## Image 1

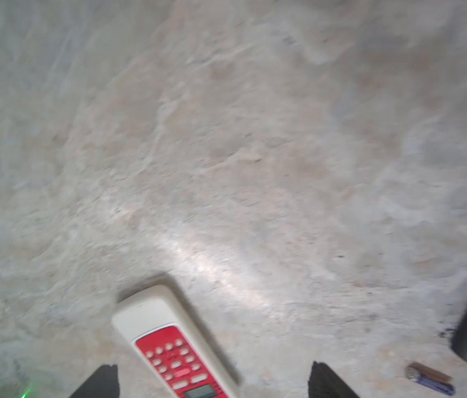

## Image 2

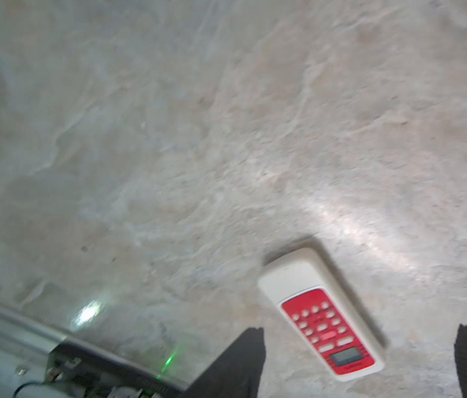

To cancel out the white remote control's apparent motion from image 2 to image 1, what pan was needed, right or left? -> left
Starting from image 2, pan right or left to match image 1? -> right
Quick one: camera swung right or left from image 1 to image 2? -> left
